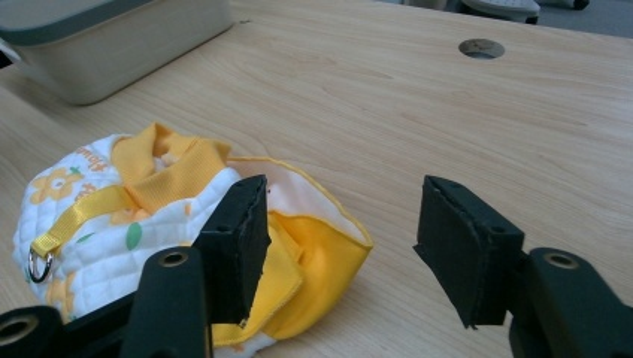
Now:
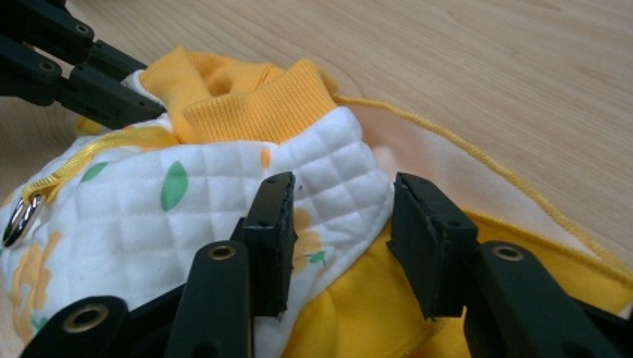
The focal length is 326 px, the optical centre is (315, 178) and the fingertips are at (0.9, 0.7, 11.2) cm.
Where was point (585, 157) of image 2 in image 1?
[401, 167]
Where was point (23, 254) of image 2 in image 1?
[48, 284]
